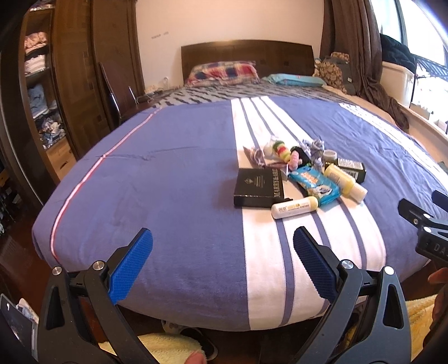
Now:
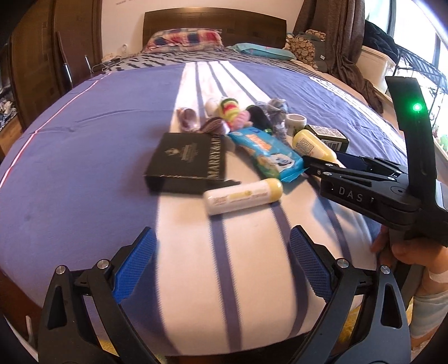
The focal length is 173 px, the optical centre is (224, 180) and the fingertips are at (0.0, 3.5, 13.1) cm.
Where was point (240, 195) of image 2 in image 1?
[293, 206]
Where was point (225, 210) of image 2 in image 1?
[285, 215]
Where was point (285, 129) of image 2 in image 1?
[321, 163]
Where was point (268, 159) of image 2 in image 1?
[313, 190]
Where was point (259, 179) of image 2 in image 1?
[303, 196]
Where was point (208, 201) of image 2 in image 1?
[276, 209]
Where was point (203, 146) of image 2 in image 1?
[268, 177]
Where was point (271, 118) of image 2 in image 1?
[312, 154]
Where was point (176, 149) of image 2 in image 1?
[250, 179]
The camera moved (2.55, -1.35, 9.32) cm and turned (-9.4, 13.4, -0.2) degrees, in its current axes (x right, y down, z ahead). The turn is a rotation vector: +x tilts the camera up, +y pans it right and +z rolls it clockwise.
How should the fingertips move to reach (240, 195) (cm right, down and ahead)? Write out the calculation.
Same point in image 1: (293, 206)
Lens distortion: too large to triangulate
Estimated depth ≈ 13.0 cm
Right of the camera = (x − centre x) × depth ÷ focal length = (240 − 224) × 13.0 ÷ 173 = 1.2 cm
Down from the camera = (y − centre y) × depth ÷ focal length = (195 − 180) × 13.0 ÷ 173 = 1.1 cm
Offset = (right, down, depth) − fingertips = (1.2, 1.1, 13.0) − (0.0, 3.5, 13.1) = (1.2, -2.4, -0.1) cm
Would the fingertips close on that exact spot? no
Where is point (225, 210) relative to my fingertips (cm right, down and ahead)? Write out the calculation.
Same point in image 1: (285, 215)
Lens distortion: too large to triangulate
Estimated depth ≈ 13.1 cm
Right of the camera = (x − centre x) × depth ÷ focal length = (225 − 224) × 13.1 ÷ 173 = 0.1 cm
Down from the camera = (y − centre y) × depth ÷ focal length = (210 − 180) × 13.1 ÷ 173 = 2.3 cm
Offset = (right, down, depth) − fingertips = (0.1, 2.3, 13.1) − (0.0, 3.5, 13.1) = (0.1, -1.2, 0.0) cm
Would the fingertips close on that exact spot? maybe
